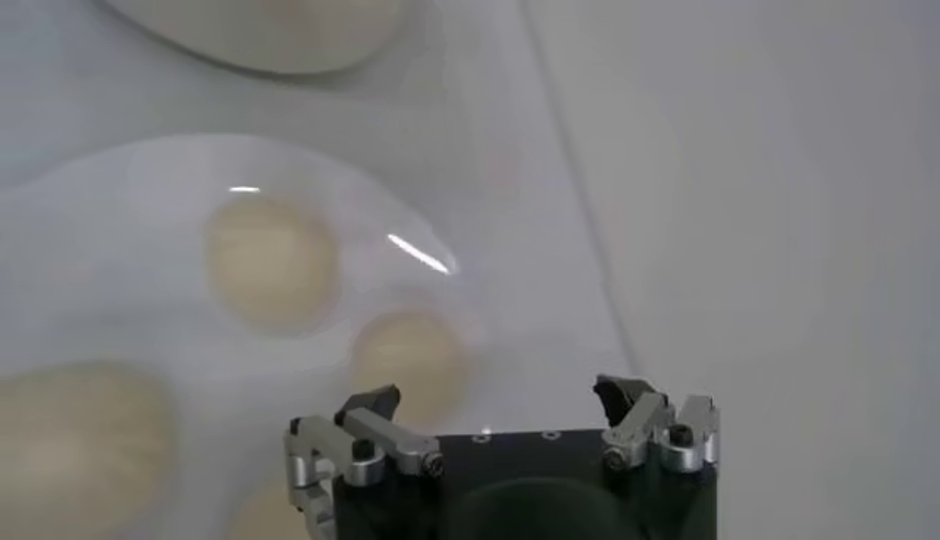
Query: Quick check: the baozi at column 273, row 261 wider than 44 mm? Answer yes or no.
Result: yes
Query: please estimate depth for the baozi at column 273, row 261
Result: 321 mm
